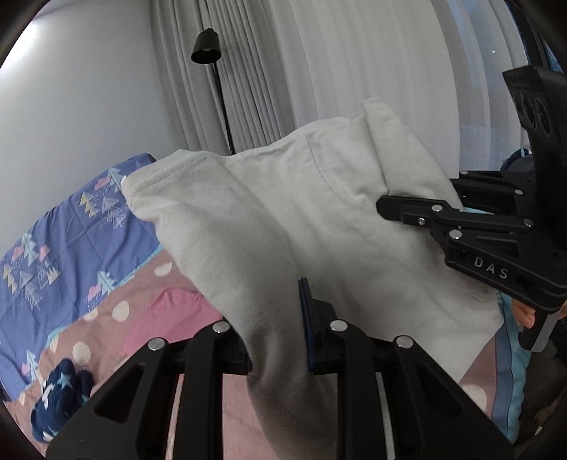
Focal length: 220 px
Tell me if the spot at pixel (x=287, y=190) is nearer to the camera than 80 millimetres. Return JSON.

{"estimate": false}

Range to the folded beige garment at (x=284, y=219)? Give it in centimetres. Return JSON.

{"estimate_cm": 14.6}

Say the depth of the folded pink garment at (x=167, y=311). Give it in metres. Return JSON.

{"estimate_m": 0.436}

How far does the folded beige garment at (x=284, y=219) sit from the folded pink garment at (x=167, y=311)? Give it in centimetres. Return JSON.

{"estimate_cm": 44.1}

